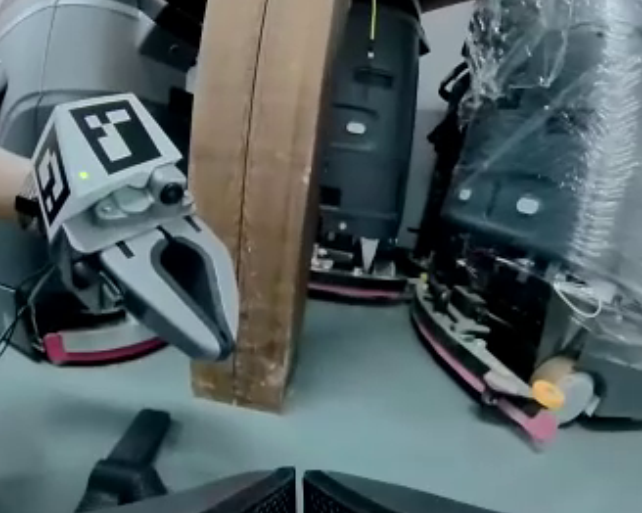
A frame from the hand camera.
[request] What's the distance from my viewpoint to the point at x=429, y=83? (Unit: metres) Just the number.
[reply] 1.535
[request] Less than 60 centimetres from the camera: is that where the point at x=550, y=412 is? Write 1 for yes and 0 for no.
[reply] 1
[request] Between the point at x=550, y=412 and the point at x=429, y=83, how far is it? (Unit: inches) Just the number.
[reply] 66.0
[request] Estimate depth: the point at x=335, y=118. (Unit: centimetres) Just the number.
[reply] 87.7
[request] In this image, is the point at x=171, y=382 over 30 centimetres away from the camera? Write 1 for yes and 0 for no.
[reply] 1
